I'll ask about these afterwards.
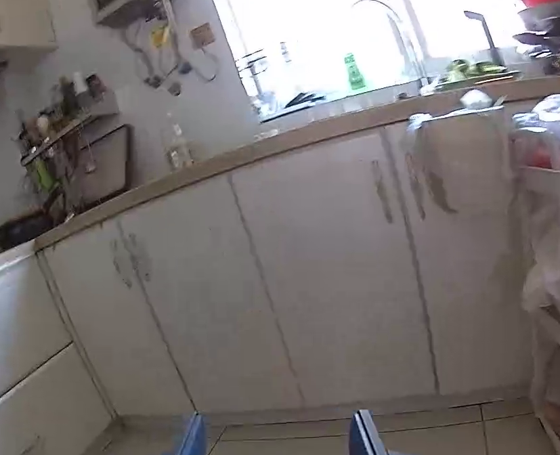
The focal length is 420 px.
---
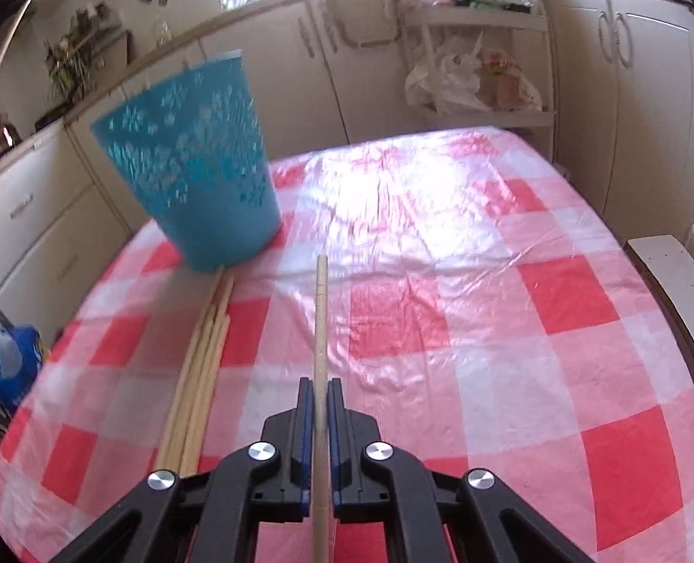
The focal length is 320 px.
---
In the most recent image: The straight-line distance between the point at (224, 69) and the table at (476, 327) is 9.0 inches.
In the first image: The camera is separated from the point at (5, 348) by 40.3 inches.
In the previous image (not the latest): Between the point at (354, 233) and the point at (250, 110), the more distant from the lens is the point at (250, 110).
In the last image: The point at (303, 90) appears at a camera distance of 36.0 inches.
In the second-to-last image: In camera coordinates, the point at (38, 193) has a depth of 66.1 inches.
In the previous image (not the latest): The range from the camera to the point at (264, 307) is 41.4 inches.
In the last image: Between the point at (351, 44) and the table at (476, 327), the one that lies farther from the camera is the point at (351, 44).
